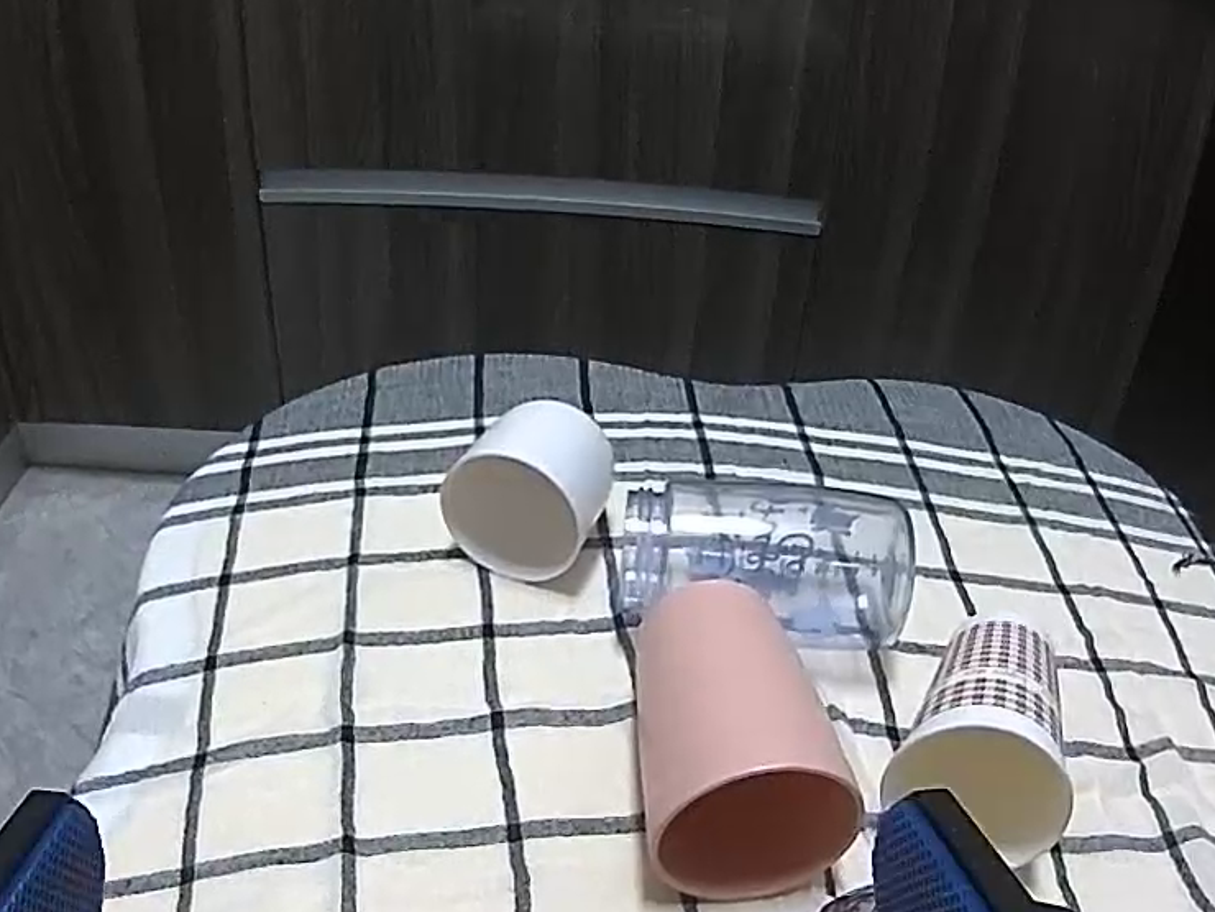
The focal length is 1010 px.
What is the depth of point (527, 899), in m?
0.343
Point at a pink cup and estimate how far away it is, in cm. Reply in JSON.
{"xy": [705, 671], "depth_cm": 34.8}
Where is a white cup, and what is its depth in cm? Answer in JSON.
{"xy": [521, 500], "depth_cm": 44.6}
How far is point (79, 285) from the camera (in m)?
1.126
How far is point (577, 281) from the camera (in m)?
1.061
